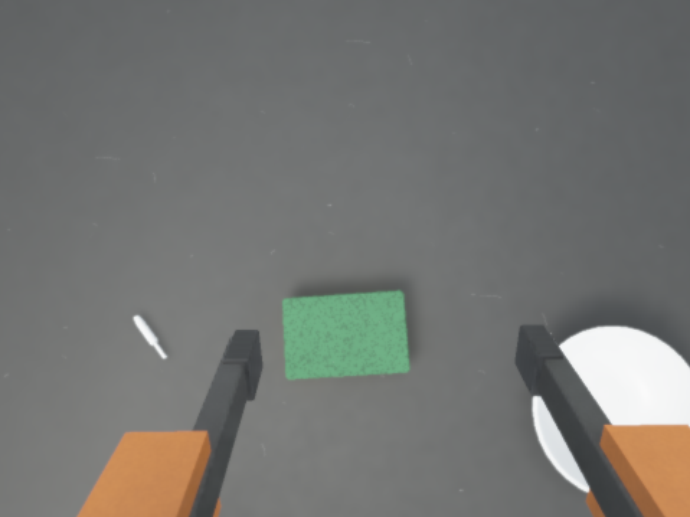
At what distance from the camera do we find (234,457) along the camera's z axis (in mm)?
449

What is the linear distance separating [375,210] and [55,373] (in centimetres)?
35.4

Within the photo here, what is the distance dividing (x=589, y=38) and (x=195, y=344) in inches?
19.75

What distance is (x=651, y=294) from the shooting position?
43.3 centimetres

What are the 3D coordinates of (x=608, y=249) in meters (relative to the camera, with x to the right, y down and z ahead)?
(0.251, -0.009, 0.439)

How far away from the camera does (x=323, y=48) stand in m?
0.477

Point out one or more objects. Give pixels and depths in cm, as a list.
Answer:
- plug [149, 334]: 45.8 cm
- bowl [625, 388]: 42.5 cm
- sponge [345, 334]: 42.4 cm

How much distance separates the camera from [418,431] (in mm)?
439

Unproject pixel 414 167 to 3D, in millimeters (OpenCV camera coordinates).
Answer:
(70, -91, 460)

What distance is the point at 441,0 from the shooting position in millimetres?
472

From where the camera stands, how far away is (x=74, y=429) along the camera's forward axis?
0.463 m

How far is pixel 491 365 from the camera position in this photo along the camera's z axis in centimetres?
43.9

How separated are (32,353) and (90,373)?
64 millimetres

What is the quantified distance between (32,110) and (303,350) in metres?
0.391

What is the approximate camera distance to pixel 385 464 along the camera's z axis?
0.439 meters
